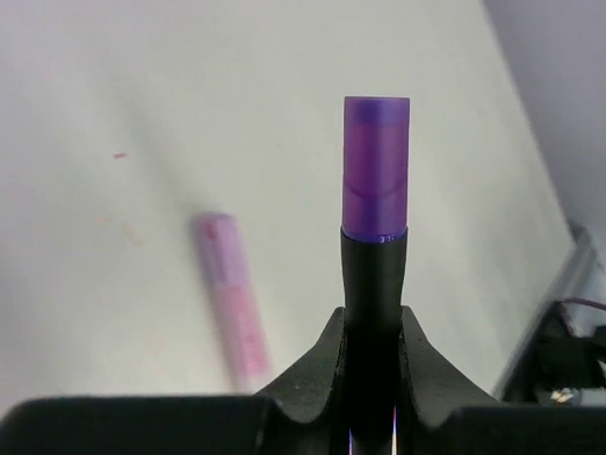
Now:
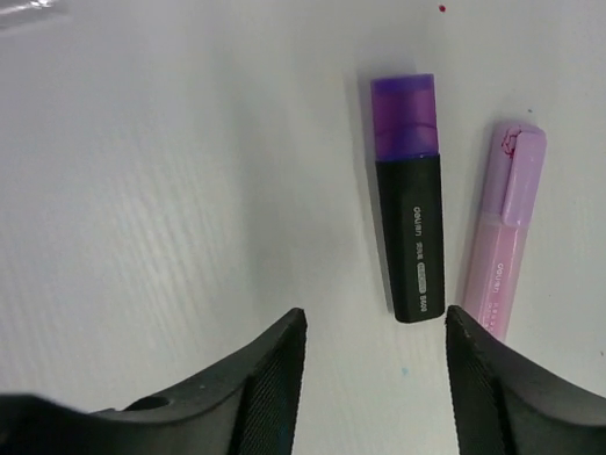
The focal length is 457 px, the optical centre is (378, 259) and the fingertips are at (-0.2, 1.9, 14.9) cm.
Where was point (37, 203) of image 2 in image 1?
out of view
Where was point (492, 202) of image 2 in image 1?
[215, 274]
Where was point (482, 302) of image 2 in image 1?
[241, 346]
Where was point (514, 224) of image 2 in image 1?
[238, 282]
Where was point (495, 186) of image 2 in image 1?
[213, 262]
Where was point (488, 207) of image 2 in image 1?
[214, 278]
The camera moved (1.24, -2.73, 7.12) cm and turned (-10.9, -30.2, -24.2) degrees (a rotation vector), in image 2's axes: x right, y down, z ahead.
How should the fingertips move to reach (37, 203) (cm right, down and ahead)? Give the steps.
In image 1: out of view, so can't triangulate
Depth ≈ 16.7 cm
Right of the camera = (x − centre x) × depth / focal length = (37 − 378) × 16.7 / 457 = -12.5 cm
Down from the camera = (y − centre y) × depth / focal length = (203 − 259) × 16.7 / 457 = -2.0 cm
Offset = (right, down, depth) − fingertips = (-12.5, -2.0, 16.7) − (-0.2, 1.9, 14.9) = (-12.3, -3.9, 1.8) cm
Is that point where the fingertips would close? no
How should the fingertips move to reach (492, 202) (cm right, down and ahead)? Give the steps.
In image 1: (215, 274)
Lens distortion: small
With the camera's turn undone = (215, 274) rotated by (10.9, 30.2, 24.2) degrees = (483, 172)
Shift in y = 172 − 202 = -30 px
Pixels from centre = 172 − 259 = -87 px
Depth = (focal length × move down − pixels from centre × move ahead) / shift = (457 × (-2.73) − (-87) × 7.12) / (-30) = (-1247.61 − (-619.44)) / (-30) = -628.17 / (-30) = 20.9 cm
Right of the camera = (x − centre x) × depth / focal length = (492 − 378) × 20.9 / 457 = 5.2 cm
Down from the camera = (y − centre y) × depth / focal length = (202 − 259) × 20.9 / 457 = -2.6 cm
Offset = (right, down, depth) − fingertips = (5.2, -2.6, 20.9) − (-0.2, 1.9, 14.9) = (5.4, -4.5, 6.0) cm
Is that point where the fingertips would close? no
